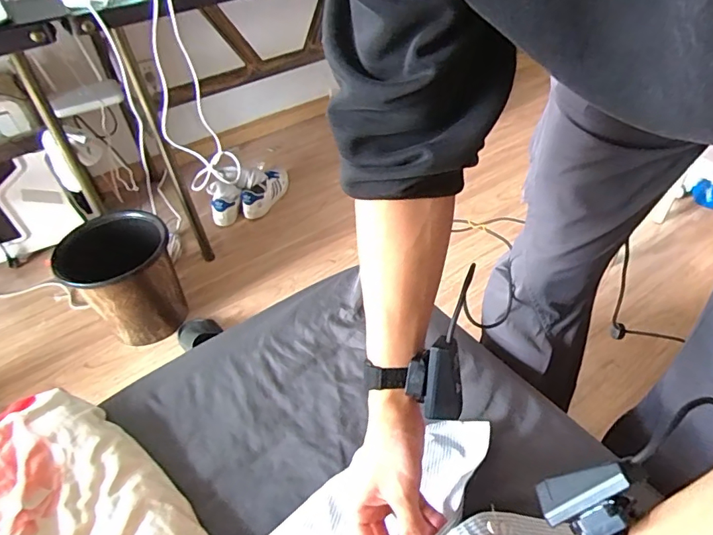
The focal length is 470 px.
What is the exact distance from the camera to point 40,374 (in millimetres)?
1223

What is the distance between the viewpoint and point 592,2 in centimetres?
26.3

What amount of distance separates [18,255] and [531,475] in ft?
5.40

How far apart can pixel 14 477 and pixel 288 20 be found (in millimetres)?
1450

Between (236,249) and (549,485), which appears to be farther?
(236,249)

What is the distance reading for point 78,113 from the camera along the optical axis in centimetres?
132.9

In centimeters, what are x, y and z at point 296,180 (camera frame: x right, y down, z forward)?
(-22.4, -32.7, 175.8)

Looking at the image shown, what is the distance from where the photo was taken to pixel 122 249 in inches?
44.08

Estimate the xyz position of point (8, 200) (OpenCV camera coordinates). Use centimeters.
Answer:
(-100.2, -19.4, 134.7)

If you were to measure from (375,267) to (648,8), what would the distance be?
256mm

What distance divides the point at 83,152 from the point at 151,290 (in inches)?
16.29

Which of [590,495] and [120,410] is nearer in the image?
[590,495]

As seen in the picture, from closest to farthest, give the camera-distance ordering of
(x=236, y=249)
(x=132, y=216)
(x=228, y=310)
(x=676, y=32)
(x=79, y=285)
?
(x=676, y=32) < (x=79, y=285) < (x=132, y=216) < (x=228, y=310) < (x=236, y=249)

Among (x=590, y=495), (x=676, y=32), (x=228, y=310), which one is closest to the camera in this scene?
(x=676, y=32)

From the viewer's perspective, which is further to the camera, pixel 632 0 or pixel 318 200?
pixel 318 200

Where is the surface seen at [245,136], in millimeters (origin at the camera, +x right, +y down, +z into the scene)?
(-459, -539, 1926)

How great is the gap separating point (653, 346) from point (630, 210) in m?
0.76

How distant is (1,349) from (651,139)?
157.6cm

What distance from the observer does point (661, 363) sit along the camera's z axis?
1122 millimetres

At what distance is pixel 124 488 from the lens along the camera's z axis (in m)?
0.53

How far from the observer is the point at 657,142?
49.7 cm

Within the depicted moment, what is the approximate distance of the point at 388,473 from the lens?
40.6 cm

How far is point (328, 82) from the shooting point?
1.96 m
